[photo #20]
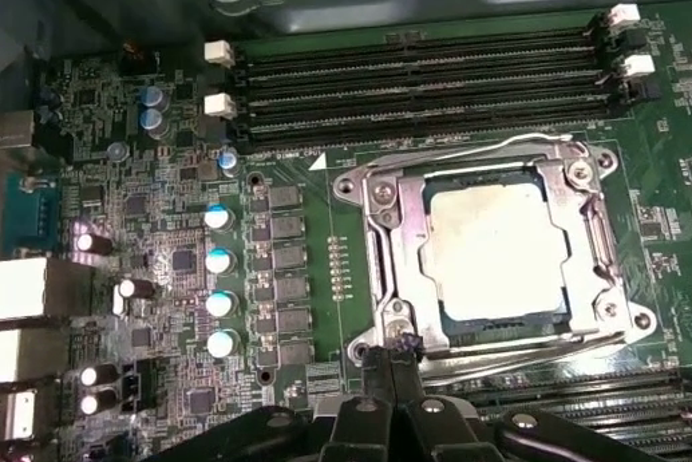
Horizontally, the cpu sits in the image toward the right.
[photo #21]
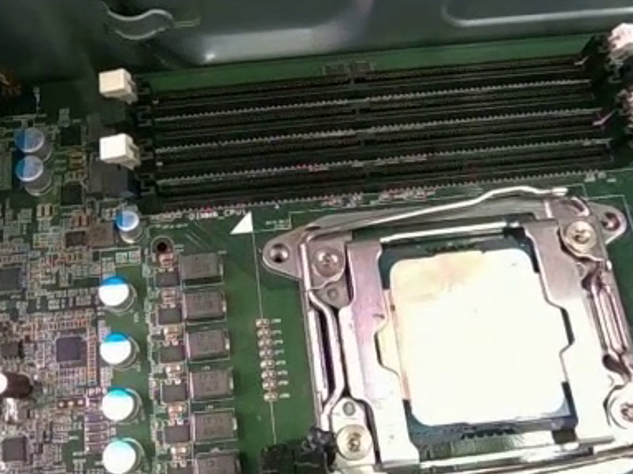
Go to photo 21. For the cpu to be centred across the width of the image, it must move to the left.
